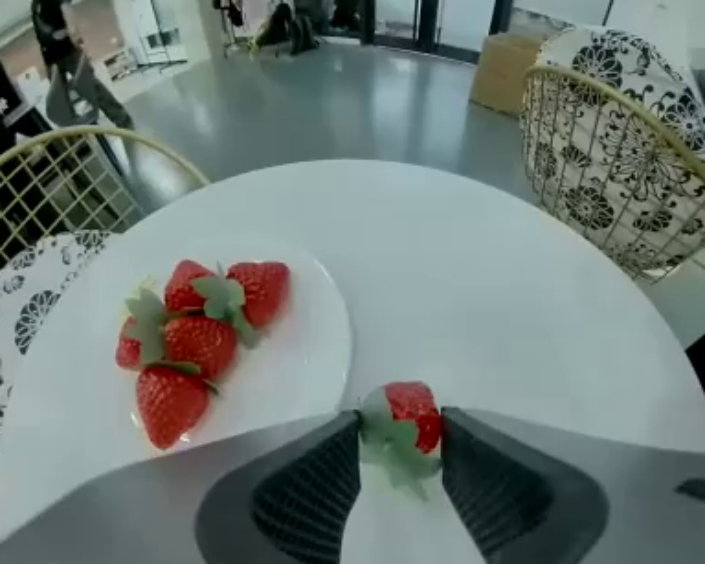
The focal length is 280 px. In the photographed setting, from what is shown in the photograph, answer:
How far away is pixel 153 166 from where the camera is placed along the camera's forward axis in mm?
1564

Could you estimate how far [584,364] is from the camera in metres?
0.116

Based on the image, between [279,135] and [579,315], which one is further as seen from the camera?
[279,135]

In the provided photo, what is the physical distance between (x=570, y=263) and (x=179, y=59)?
5416mm

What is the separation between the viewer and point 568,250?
0.161m

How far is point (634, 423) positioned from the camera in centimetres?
9.2

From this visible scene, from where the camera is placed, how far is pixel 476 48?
7.080 ft

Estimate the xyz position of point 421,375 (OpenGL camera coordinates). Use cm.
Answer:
(3.2, -4.6, -12.8)

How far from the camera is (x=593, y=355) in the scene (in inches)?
4.65

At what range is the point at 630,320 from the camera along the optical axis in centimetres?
12.4

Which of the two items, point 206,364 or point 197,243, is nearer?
point 206,364

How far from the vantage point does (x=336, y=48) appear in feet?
8.879

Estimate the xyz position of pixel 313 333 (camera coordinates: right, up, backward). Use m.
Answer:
(-0.020, -0.026, -0.138)

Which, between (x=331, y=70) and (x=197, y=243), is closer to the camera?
(x=197, y=243)

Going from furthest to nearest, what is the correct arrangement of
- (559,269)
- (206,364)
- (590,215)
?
1. (590,215)
2. (559,269)
3. (206,364)

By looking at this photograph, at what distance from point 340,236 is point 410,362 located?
3.75 inches

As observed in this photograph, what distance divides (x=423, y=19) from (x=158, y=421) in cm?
361.8

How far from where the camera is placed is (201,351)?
0.117 metres

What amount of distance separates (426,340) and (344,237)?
0.285 feet

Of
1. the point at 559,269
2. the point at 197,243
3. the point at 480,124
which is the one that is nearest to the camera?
the point at 559,269

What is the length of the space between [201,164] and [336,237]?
1.840m

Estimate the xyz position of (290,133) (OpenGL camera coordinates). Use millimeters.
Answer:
(-420, 959, -1682)

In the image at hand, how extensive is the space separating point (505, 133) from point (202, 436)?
205.9cm
